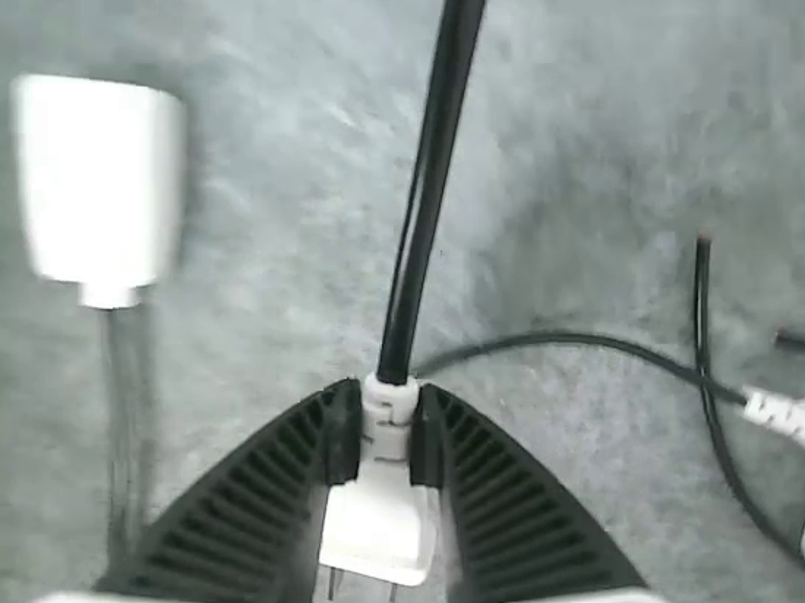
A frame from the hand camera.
| viewer distance to the white plug located at (x=100, y=144) | 169 millimeters |
| longest side of the white plug located at (x=100, y=144) | 61 millimeters |
